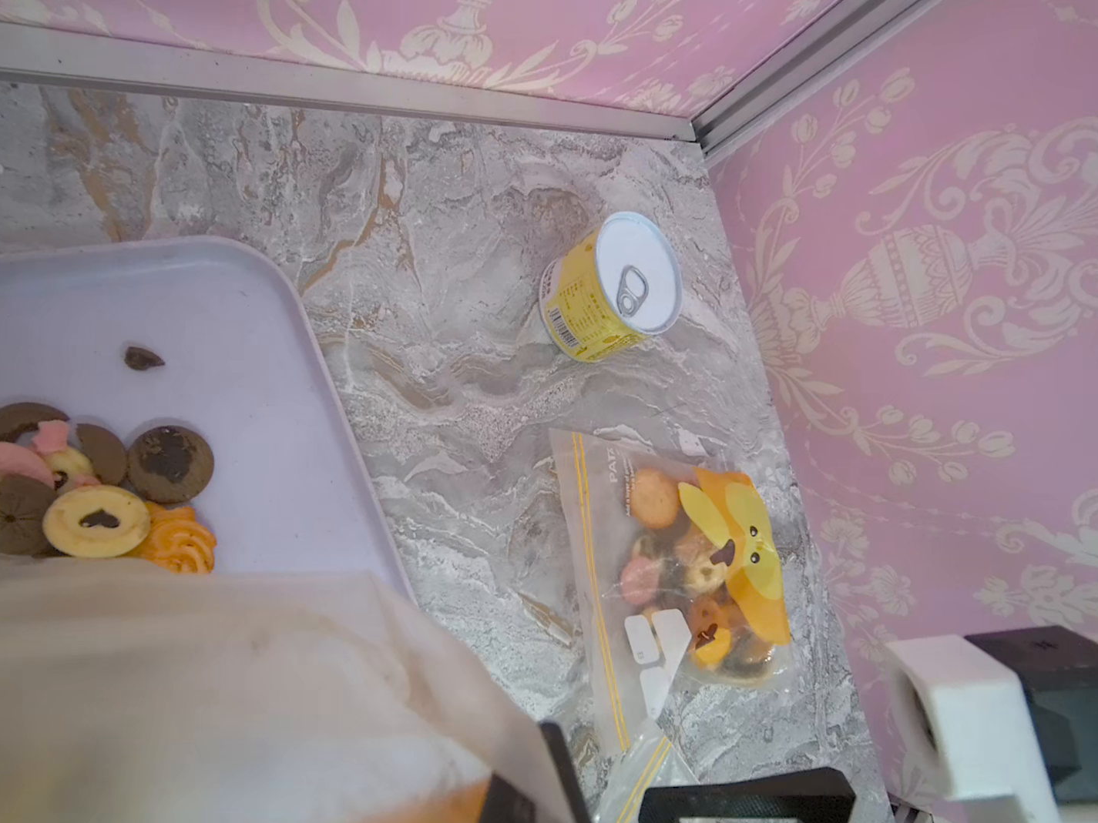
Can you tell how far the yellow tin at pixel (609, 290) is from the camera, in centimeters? 31.1 cm
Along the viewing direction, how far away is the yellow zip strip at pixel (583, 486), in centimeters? 34.6 cm
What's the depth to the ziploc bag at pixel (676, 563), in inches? 14.1 in
